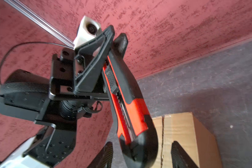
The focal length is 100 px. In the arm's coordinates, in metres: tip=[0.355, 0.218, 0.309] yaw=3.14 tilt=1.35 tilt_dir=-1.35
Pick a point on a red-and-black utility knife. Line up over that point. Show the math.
Red-and-black utility knife: at (131, 114)
Going straight down, the gripper lands at: (139, 147)
Gap right in the picture ≈ 0.020 m (measured parallel to the ground, though from here the point appears left of the landing spot)
Gap up in the picture ≈ 0.012 m
Picture right, in the arm's axes = (cos(yaw), sin(yaw)) = (cos(3.14), sin(3.14)) = (-1.000, 0.002)
Picture up, in the arm's axes = (-sin(yaw), cos(yaw)) = (-0.002, -1.000)
Move = gap right × picture right + gap up × picture up = 0.020 × (-1.000, 0.002) + 0.012 × (-0.002, -1.000) = (-0.020, -0.012) m
Target = tip + move = (0.355, 0.218) + (-0.020, -0.012) = (0.335, 0.206) m
Length of the move = √((-0.020)² + (-0.012)²) = 0.023 m
Lined up already (within 0.02 m)? 0.023 ≥ 0.02, so no
